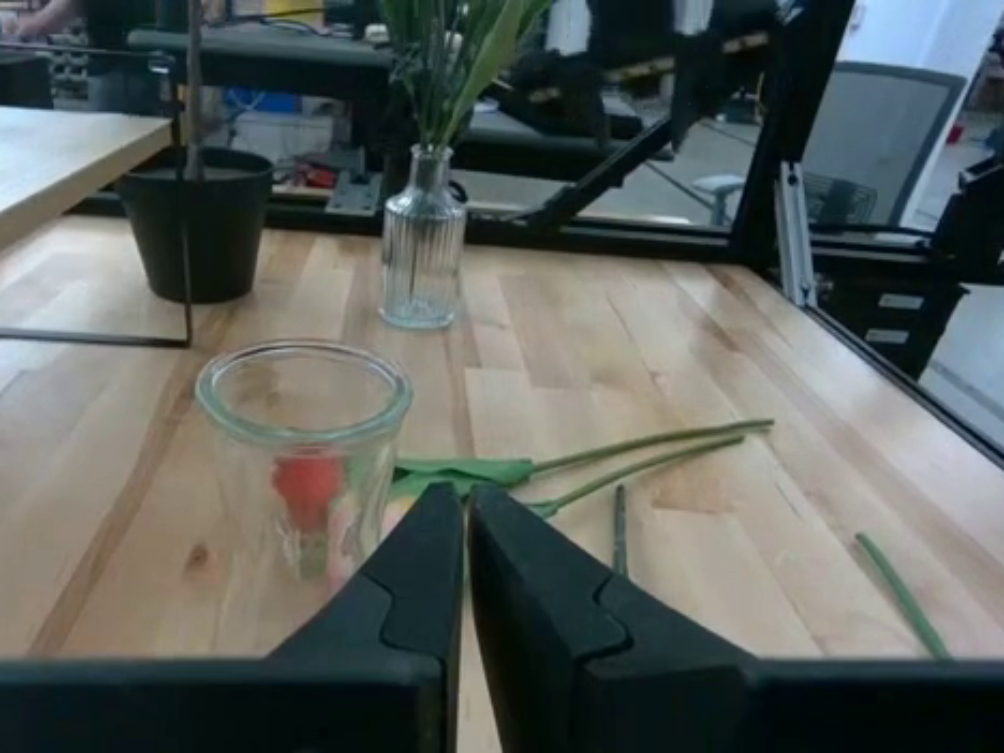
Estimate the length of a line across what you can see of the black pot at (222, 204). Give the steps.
Real size ~ 9.4 cm
Edge pixels: (131, 225), (262, 225)
Size in pixels = 262 - 131 = 131 px
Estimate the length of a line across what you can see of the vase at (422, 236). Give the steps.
Real size ~ 5.6 cm
Edge pixels: (385, 234), (462, 239)
Size in pixels = sqrt((462 - 385)**2 + (239 - 234)**2) = 77 px
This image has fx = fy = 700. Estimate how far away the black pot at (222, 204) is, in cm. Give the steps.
Depth = focal length * real size / size in pixels = 700 * 9.4 / 131 = 50.2 cm
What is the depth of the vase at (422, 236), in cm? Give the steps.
Depth = focal length * real size / size in pixels = 700 * 5.6 / 77 = 50.9 cm
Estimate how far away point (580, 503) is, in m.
0.346
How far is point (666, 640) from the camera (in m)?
0.060
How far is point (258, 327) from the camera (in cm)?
49.7
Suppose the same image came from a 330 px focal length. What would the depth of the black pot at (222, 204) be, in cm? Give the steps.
Depth = focal length * real size / size in pixels = 330 * 9.4 / 131 = 23.7 cm
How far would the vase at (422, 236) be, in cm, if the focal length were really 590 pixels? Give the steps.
Depth = focal length * real size / size in pixels = 590 * 5.6 / 77 = 42.9 cm
